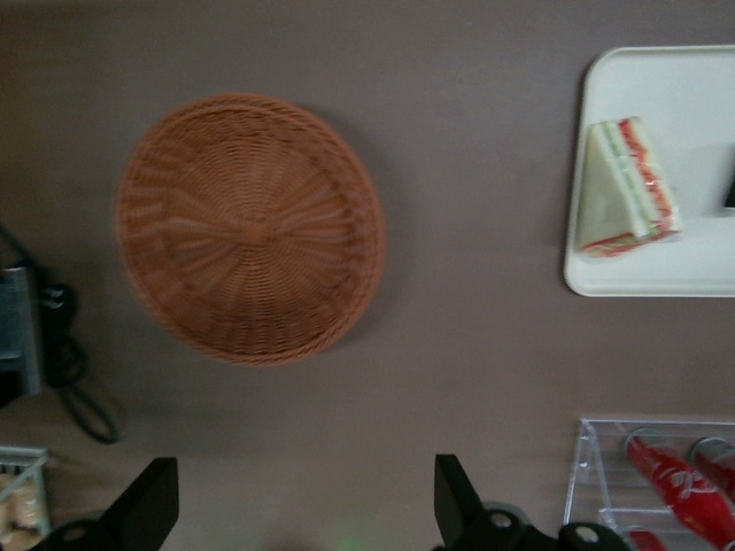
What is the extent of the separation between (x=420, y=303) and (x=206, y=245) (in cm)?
26.6

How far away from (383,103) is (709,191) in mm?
376

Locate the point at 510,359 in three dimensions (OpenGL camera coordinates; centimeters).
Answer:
(17.6, -9.9, -55.9)

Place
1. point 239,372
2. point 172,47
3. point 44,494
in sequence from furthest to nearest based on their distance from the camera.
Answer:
point 44,494 > point 239,372 > point 172,47

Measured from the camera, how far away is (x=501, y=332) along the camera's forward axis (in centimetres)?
55.0

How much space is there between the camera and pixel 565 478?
1.970ft

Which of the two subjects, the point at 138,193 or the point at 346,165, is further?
the point at 138,193

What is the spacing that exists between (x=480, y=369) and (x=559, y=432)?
5.55 inches

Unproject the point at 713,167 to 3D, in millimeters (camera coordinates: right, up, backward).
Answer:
(377, 126, -486)

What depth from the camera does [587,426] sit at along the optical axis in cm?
57.7

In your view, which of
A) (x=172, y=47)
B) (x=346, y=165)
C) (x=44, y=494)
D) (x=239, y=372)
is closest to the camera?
(x=346, y=165)

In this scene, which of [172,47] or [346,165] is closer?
[346,165]

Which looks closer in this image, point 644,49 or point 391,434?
point 644,49

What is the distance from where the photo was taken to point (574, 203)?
504mm

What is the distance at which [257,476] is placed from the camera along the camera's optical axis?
0.624 m

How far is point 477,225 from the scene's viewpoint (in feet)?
1.696

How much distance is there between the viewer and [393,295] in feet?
1.784

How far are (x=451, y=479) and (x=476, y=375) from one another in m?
0.458

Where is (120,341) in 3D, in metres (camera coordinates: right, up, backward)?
(-0.327, -0.079, -0.578)

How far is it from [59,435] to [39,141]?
39.7 cm

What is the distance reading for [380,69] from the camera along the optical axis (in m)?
0.477

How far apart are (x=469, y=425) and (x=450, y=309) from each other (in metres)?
0.164

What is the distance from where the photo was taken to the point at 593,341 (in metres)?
0.547
